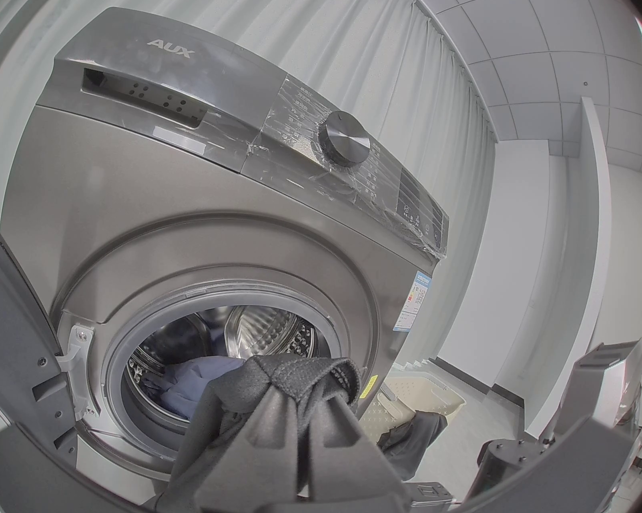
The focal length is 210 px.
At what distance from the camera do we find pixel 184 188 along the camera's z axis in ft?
0.462

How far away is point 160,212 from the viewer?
0.135 m

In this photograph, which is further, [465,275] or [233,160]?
[465,275]

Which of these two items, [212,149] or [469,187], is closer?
[212,149]

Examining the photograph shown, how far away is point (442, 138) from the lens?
1.241 m

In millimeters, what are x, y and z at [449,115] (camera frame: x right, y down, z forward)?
(988, -1044, 1250)

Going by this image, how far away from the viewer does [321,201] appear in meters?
0.207

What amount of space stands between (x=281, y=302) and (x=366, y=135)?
0.204 metres

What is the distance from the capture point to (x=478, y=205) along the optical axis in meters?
1.773

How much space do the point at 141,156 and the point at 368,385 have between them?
455 mm

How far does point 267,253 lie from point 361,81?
1.051 metres

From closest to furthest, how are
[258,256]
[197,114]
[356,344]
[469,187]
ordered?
1. [197,114]
2. [258,256]
3. [356,344]
4. [469,187]

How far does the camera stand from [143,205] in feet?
0.415

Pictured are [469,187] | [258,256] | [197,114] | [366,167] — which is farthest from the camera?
[469,187]

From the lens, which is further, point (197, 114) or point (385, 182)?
point (385, 182)

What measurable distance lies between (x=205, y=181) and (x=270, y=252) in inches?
3.58

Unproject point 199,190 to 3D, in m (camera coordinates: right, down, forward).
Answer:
(-0.098, -0.055, 0.147)

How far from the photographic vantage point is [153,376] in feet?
1.065

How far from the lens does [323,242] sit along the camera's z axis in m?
0.227

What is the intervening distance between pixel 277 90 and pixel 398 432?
78.5cm

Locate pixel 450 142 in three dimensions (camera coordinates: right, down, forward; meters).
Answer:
(0.971, -0.835, 1.301)

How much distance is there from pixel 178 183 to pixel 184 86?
7.9 cm

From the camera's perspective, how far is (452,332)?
2.007 meters
